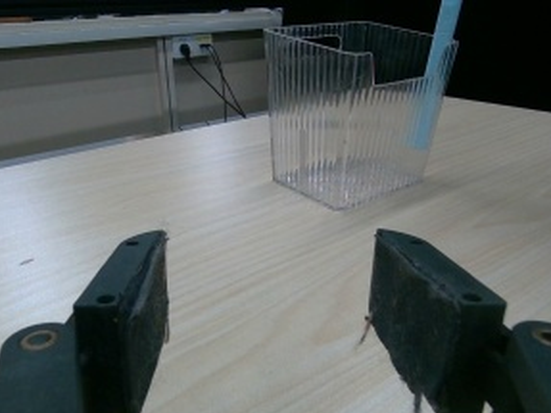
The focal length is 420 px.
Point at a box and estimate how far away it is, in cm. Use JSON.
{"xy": [344, 116], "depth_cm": 26.2}
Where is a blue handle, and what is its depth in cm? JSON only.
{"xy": [434, 75], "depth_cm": 28.8}
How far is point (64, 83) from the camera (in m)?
1.415
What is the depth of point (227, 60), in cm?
165.9
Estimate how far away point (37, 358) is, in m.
0.063
